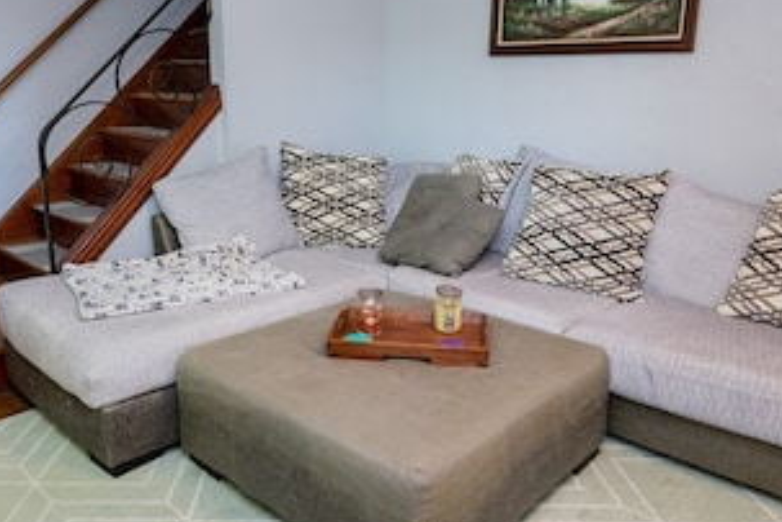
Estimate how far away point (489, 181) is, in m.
3.234
